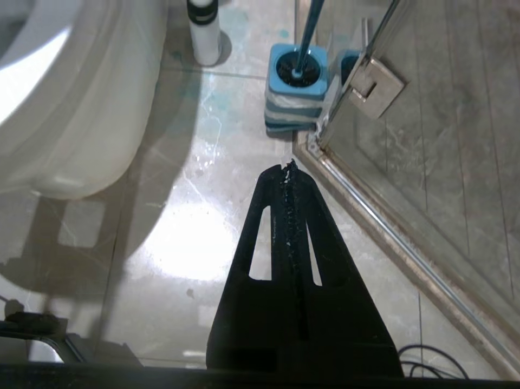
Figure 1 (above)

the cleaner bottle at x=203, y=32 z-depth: 0.680 m
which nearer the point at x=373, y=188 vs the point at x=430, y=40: the point at x=430, y=40
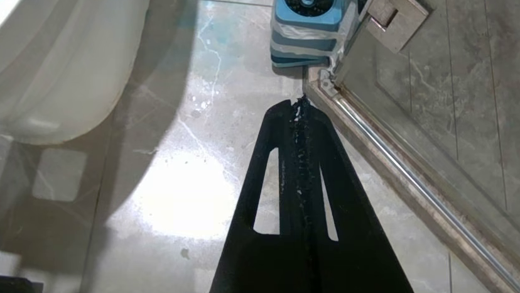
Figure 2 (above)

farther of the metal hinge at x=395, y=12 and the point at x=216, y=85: the point at x=216, y=85
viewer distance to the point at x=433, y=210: 0.668 m
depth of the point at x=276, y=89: 0.757 m
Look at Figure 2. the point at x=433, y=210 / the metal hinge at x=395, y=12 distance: 0.360 m
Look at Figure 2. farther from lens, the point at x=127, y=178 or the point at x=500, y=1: the point at x=127, y=178
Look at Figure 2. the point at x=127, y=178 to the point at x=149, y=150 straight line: 0.059 m
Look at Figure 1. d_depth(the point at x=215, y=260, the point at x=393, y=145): 0.143 m
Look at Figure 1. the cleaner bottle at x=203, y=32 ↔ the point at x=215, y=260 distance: 0.450 m
